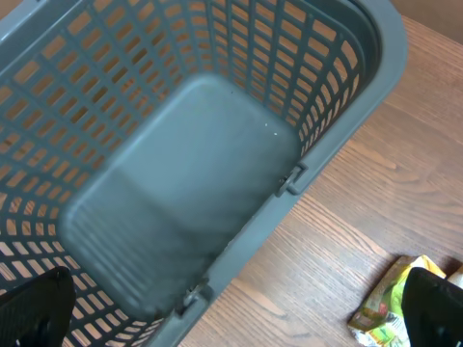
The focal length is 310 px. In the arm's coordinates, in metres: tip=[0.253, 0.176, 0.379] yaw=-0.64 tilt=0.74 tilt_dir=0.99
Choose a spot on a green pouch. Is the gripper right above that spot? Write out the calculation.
Green pouch: pixel (390, 301)
Going straight down, the gripper lands at: (245, 269)
Offset right in the image ~ 0.185 m
Offset up in the image ~ -0.037 m
Image right, in the arm's axes = (cos(yaw), sin(yaw)) = (cos(-0.64), sin(-0.64)) = (0.802, -0.597)
Image up, in the arm's axes = (-sin(yaw), cos(yaw)) = (0.597, 0.802)
Move = offset right * image right + offset up * image up = 0.185 * (0.802, -0.597) + (-0.037) * (0.597, 0.802) = (0.126, -0.140) m
Goal = tip + move = (0.253, 0.176) + (0.126, -0.140) = (0.379, 0.036) m
Length of the move = sqrt(0.126**2 + (-0.140)**2) = 0.188 m
Lined up (within 0.02 m)? 0.188 >= 0.02, so no
